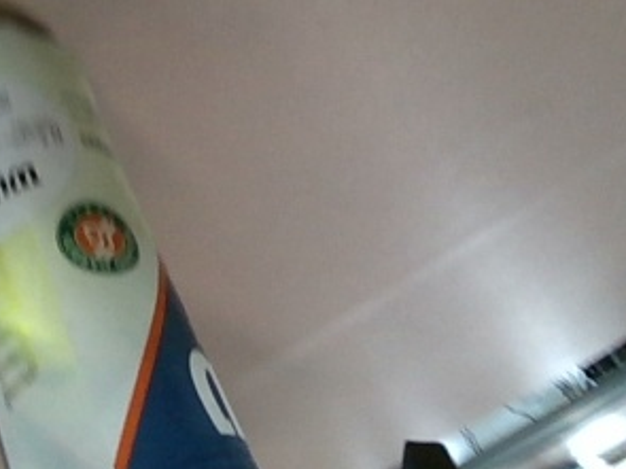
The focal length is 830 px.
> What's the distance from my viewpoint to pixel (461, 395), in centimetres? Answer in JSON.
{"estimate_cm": 125.1}
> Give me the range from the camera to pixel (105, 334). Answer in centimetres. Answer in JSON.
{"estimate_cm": 25.5}
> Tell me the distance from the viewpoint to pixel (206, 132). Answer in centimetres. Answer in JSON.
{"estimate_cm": 44.9}
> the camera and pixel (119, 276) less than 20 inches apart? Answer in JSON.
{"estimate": true}
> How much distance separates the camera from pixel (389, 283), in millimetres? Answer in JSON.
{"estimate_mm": 760}
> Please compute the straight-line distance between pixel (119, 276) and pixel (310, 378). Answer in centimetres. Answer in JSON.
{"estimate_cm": 62.4}
